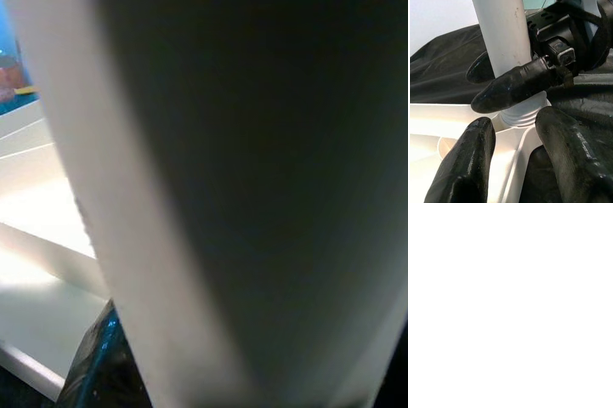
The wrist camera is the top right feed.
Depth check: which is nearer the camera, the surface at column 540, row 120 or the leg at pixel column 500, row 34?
The surface at column 540, row 120 is closer to the camera.
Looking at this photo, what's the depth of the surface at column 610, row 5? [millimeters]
137 millimeters or so.
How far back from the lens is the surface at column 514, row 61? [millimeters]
Roughly 140 millimeters.
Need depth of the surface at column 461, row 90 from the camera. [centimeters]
The depth is 30.6 centimeters.
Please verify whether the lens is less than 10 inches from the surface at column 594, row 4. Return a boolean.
True
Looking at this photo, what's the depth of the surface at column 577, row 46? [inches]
It's 5.7 inches away.
